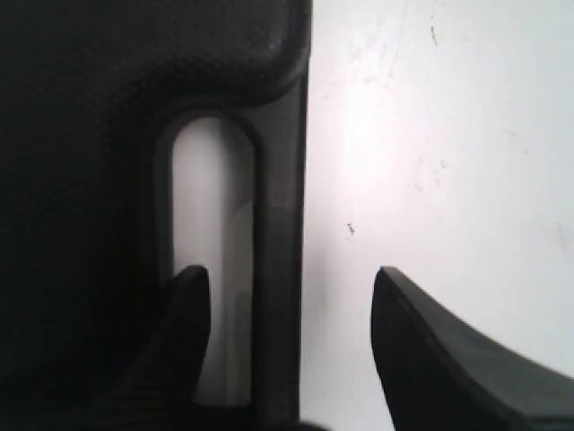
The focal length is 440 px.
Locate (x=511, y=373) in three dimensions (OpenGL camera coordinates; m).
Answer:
(0.034, -0.026, -0.067)

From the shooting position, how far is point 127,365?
0.068m

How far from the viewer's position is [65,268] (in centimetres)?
9.9

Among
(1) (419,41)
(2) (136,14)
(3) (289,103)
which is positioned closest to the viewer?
(2) (136,14)

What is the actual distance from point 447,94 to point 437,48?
16mm

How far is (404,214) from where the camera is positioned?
159mm

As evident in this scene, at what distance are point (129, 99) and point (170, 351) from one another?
5.3 centimetres

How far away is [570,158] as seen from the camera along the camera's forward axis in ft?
0.536

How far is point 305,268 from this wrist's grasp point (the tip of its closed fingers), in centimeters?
4.0

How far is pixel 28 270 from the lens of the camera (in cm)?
9.8

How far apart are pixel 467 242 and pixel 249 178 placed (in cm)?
8.3

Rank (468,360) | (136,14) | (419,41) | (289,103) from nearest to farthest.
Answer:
(468,360)
(136,14)
(289,103)
(419,41)

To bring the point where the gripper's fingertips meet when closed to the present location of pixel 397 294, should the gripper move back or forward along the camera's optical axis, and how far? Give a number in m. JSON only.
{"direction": "back", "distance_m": 0.022}

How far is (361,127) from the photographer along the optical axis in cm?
15.3

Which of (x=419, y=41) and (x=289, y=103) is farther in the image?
(x=419, y=41)

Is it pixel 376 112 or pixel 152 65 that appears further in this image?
pixel 376 112

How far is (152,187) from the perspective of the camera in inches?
4.39

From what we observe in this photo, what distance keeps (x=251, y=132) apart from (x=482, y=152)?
9.0 centimetres

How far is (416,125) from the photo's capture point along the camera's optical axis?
0.155 metres

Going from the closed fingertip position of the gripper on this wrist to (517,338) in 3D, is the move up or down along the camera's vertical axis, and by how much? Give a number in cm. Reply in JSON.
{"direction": "down", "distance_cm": 2.0}

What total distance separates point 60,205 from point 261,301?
5.7 centimetres

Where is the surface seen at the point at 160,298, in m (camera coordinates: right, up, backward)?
(-0.027, -0.021, -0.095)

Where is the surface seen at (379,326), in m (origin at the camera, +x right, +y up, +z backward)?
(0.024, -0.032, -0.112)

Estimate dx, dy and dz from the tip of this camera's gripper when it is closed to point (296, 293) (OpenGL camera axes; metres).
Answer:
(0.001, 0.007, -0.006)

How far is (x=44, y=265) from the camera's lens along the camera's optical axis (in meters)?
0.098

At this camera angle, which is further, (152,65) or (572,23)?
(572,23)

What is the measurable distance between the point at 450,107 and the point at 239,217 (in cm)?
8.3
